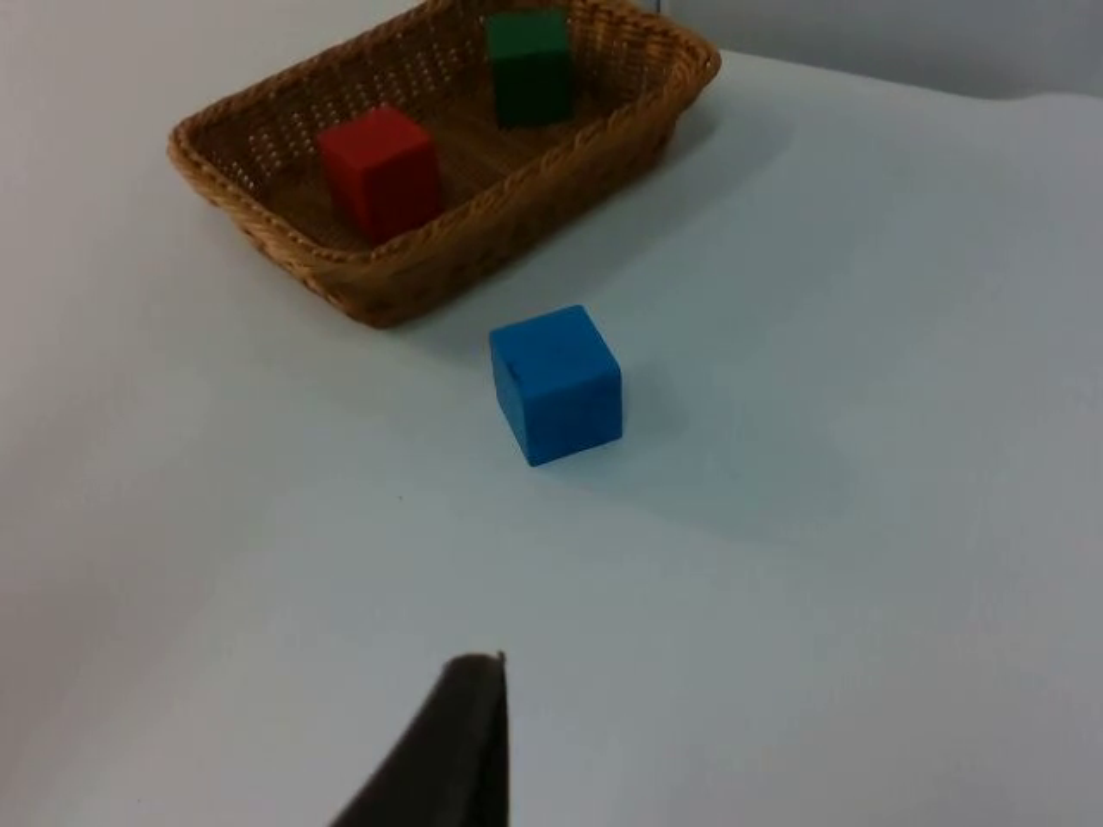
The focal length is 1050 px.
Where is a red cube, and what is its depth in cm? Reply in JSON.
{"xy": [381, 164], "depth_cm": 57.3}
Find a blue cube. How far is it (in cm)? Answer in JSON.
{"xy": [557, 371], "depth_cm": 47.9}
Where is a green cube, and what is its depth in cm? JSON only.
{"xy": [526, 42], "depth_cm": 64.7}
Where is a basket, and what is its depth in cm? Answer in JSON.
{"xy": [514, 181], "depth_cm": 54.8}
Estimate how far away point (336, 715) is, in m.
0.426
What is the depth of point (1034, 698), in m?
0.414
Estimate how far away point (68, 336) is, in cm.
58.8
